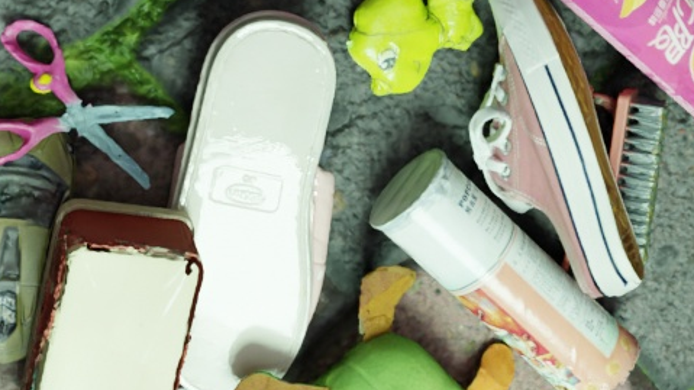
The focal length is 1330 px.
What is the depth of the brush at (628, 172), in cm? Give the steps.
Opposite edges: (602, 94), (645, 261)
True size parallel to the image plane ≈ 12.7 cm
Size in the image = √((645 - 602)² + (261 - 94)²) = 172 px
Depth = focal length · true size / size in the image = 1330 · 12.7 / 172 = 98.2 cm
